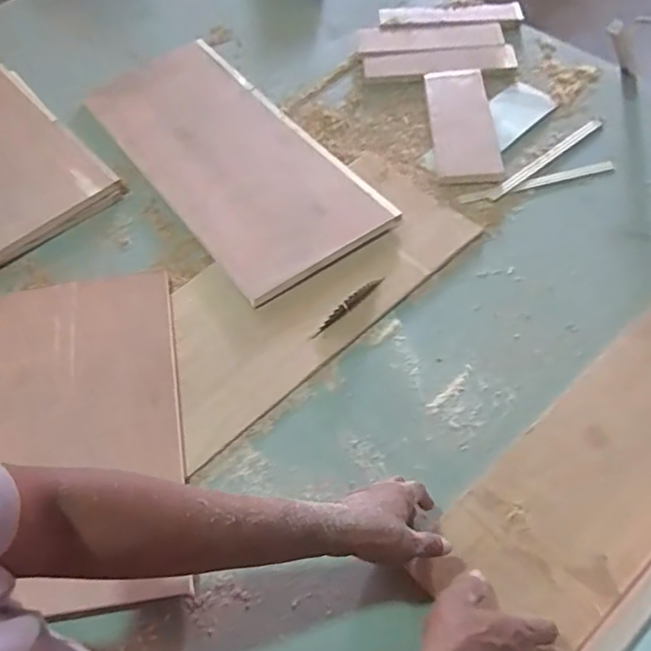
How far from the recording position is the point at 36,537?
1.184 feet

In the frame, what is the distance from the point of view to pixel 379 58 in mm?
1134

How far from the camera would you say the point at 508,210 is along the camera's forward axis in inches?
35.89

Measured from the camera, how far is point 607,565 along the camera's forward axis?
24.33 inches

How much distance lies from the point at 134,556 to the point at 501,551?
0.398 m

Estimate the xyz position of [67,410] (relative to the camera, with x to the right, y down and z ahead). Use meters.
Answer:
(-0.328, 0.107, 0.698)

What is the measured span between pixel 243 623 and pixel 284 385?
0.283 m

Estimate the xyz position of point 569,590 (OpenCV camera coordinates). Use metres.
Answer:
(0.247, 0.271, 0.603)

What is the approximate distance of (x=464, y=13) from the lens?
1.201 m

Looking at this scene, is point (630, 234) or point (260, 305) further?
point (630, 234)

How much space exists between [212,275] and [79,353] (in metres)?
0.218

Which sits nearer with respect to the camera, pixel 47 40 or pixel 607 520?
pixel 607 520

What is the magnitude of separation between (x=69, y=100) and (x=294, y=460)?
117.0 cm

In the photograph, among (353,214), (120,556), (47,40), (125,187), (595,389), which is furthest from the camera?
(47,40)

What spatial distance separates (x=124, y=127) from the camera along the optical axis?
101.3 cm

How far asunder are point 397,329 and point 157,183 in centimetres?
47.6

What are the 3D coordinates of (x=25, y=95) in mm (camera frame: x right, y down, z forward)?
(-535, -408, 1017)

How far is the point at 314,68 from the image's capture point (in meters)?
1.148

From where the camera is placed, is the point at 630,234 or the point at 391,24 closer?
the point at 630,234

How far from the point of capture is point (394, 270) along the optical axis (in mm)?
836

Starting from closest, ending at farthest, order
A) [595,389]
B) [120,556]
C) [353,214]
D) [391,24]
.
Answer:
[120,556] → [595,389] → [353,214] → [391,24]

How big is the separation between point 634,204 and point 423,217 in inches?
12.17

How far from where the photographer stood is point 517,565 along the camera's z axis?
61.5 cm
